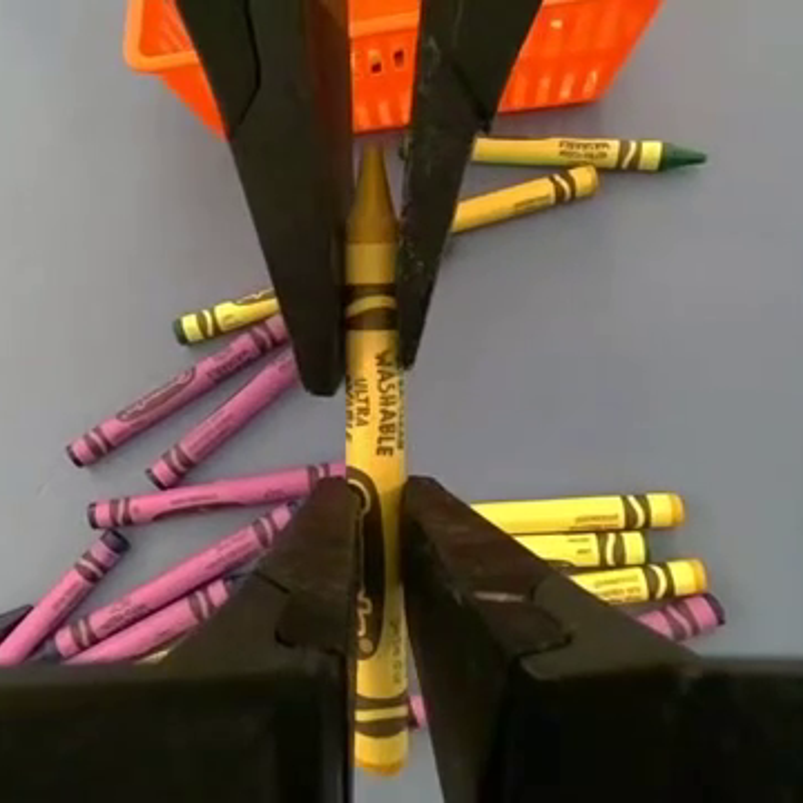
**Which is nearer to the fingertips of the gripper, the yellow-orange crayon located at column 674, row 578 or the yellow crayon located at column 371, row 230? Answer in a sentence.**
If you compare the yellow-orange crayon located at column 674, row 578 and the yellow crayon located at column 371, row 230, the one nearest the gripper jaws is the yellow crayon.

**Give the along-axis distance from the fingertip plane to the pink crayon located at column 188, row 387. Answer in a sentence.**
Along where the gripper points, the separation between its tips and the pink crayon located at column 188, row 387 is 115 mm.

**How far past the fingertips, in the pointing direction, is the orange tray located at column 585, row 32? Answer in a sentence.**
Along the tool axis, the orange tray sits beyond the tool tip by 125 mm.

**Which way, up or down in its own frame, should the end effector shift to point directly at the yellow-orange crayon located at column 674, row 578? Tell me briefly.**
Move down.

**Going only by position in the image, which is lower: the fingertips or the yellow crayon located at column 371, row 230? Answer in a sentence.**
The fingertips are lower in the image.

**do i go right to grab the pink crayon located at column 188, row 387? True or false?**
false

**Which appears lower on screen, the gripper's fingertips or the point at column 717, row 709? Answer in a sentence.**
The point at column 717, row 709 is lower in the photo.

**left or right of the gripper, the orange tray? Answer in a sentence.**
The lateral correction needed for the orange tray is to the right.

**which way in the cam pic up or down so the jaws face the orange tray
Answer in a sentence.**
In this camera frame, the fingers aim at the orange tray once they move up.

